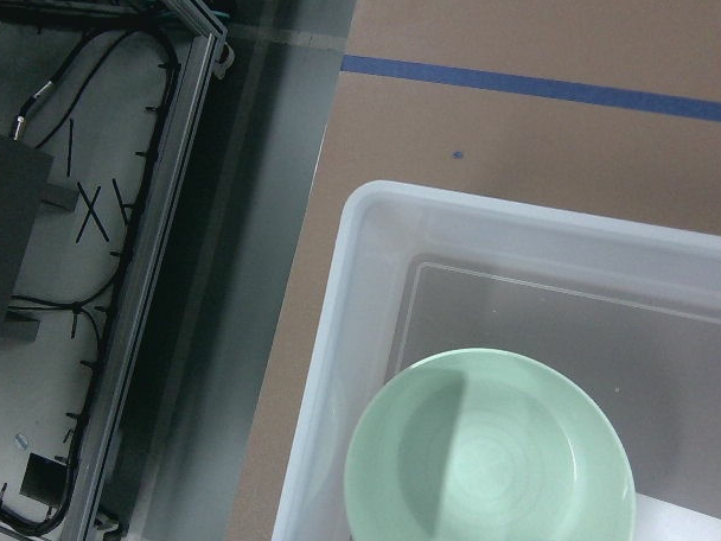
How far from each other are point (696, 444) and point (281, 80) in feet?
3.912

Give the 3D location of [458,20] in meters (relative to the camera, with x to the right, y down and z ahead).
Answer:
(0.055, -0.140, 0.307)

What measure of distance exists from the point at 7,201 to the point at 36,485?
23.54 inches

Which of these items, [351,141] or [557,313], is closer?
[557,313]

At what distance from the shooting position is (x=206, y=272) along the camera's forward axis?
1.257 m

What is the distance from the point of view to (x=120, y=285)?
1165 millimetres

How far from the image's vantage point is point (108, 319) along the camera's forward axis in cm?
116.3

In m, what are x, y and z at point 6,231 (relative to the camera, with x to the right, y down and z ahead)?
(-0.699, -0.076, 1.095)

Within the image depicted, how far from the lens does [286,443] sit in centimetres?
30.0

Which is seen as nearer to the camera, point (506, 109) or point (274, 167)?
point (506, 109)

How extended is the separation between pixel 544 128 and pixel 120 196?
3.602ft

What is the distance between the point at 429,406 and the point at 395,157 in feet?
0.444

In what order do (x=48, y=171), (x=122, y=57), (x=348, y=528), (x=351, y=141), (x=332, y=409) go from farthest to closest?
1. (x=122, y=57)
2. (x=48, y=171)
3. (x=351, y=141)
4. (x=348, y=528)
5. (x=332, y=409)

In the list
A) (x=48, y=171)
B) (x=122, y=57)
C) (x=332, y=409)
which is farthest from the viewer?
(x=122, y=57)

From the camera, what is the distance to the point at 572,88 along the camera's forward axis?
0.289 metres

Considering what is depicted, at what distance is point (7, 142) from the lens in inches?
41.17

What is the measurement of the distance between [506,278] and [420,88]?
0.381 ft

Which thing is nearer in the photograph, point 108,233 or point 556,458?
point 556,458

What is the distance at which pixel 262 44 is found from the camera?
1.295 m

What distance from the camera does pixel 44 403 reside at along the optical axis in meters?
1.191

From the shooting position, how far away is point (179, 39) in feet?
3.953

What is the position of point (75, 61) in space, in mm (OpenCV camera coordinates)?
(-655, -481, 1268)

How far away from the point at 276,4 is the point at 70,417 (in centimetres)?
103.1
